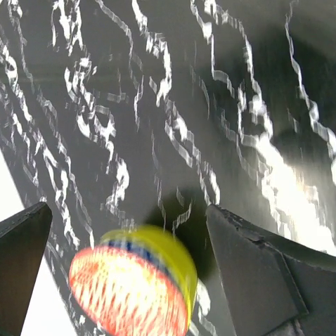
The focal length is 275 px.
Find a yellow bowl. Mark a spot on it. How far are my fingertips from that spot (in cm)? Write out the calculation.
Where the fingertips would meet: at (128, 206), depth ≈ 14.9 cm
Yellow bowl: at (139, 277), depth ≈ 21.8 cm
Ahead = object depth - fingertip depth = 21.8 - 14.9 = 6.9 cm
Right of the fingertips ≈ 0.7 cm
Down from the fingertips ≈ 6.6 cm
Distance = √(ahead² + right² + down²) = √(6.9² + 0.7² + 6.6²) = 9.6 cm
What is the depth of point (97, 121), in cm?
30.2
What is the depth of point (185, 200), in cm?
26.1
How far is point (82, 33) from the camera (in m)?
0.281
